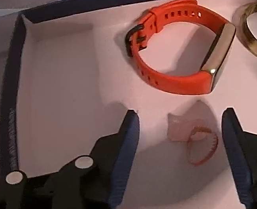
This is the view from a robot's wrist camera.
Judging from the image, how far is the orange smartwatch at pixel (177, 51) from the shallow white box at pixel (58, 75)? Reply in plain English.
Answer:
Around 0.081 m, point to point.
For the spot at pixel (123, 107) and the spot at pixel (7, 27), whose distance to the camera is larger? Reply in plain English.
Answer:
The spot at pixel (7, 27) is farther.
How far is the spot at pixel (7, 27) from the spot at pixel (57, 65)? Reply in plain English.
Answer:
Roughly 0.069 m.
